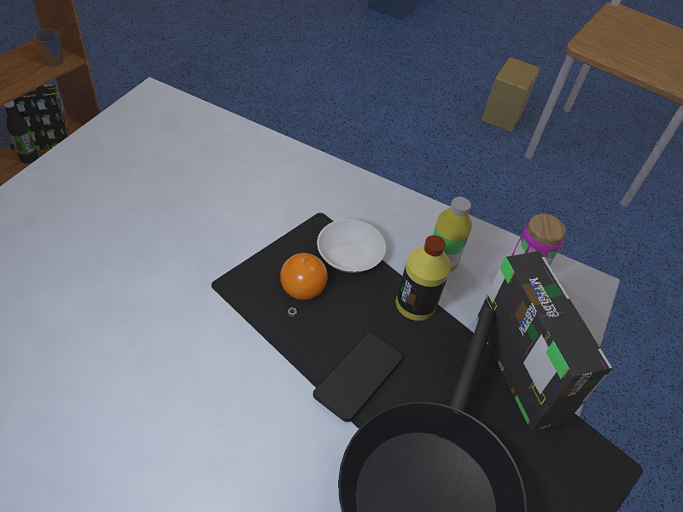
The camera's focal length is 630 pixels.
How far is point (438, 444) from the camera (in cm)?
87.2
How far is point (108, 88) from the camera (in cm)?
237.2
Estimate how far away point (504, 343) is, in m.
0.937
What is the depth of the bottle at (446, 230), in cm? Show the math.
Actual span ≈ 5.5 cm
Edges: (435, 226), (467, 238)
Apparent span = √((467 − 435)² + (238 − 226)²) = 34 px
Distance = focal length × actual span ÷ apparent span = 630 × 5.5 ÷ 34 = 101.9 cm
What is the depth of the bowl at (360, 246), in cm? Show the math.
Actual span ≈ 11.5 cm
Edges: (318, 246), (385, 246)
Apparent span = 385 − 318 = 67 px
Distance = focal length × actual span ÷ apparent span = 630 × 11.5 ÷ 67 = 108.1 cm
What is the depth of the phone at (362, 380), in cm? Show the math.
Actual span ≈ 6.8 cm
Edges: (340, 361), (375, 391)
Apparent span = √((375 − 340)² + (391 − 361)²) = 46 px
Distance = focal length × actual span ÷ apparent span = 630 × 6.8 ÷ 46 = 93.1 cm
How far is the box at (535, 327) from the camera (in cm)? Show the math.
Actual span ≈ 22.6 cm
Edges: (503, 262), (576, 409)
Apparent span = √((576 − 503)² + (409 − 262)²) = 164 px
Distance = focal length × actual span ÷ apparent span = 630 × 22.6 ÷ 164 = 86.8 cm
